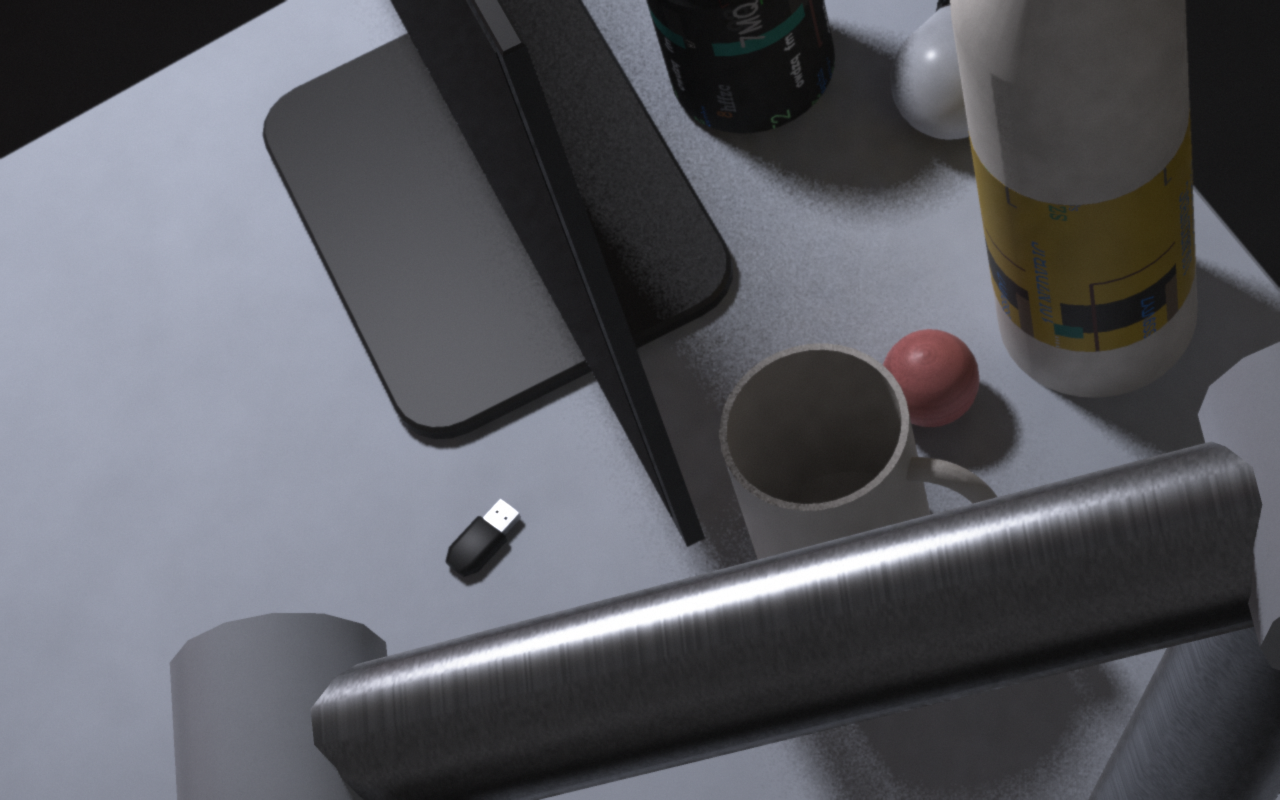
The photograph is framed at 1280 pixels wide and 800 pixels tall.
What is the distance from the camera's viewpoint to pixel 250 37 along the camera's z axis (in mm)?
1484

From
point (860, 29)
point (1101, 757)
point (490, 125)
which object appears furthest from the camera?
point (860, 29)

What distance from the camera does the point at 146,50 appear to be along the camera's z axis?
227.9cm

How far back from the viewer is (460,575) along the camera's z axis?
131.1 cm

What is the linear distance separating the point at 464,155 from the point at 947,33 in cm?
23.9

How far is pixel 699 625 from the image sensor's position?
75.6cm

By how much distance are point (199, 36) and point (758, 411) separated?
1154mm

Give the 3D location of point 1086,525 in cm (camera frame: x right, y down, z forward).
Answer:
(11.0, 3.1, 72.8)

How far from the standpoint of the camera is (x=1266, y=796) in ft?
2.721

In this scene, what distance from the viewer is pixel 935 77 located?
52.54 inches

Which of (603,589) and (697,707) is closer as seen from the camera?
(697,707)

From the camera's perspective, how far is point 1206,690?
78.7cm

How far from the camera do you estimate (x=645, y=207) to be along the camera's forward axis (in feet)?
4.520

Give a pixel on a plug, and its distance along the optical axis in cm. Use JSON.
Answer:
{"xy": [481, 539], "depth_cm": 130.9}

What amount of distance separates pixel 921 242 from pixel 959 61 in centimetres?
22.0

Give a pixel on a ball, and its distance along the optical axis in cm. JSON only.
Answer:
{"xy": [934, 376], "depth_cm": 127.0}

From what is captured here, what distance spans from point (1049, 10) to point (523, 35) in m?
0.415

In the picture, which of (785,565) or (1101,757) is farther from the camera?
(1101,757)

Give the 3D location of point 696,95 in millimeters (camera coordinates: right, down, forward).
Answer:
(26, -142, 1379)
